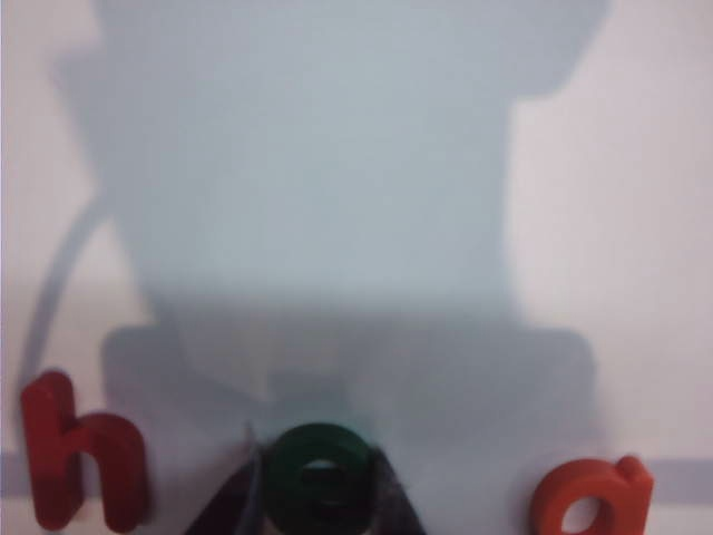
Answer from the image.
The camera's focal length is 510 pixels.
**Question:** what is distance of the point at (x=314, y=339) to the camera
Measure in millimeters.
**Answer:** 94 mm

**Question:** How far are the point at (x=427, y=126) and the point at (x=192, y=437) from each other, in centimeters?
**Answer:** 7.3 cm

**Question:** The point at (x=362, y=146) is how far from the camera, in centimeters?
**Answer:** 8.6 cm

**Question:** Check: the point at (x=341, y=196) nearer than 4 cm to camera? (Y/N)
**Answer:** N

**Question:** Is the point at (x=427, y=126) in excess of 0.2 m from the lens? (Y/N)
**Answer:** N

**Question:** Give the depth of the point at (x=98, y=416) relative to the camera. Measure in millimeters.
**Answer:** 98 mm

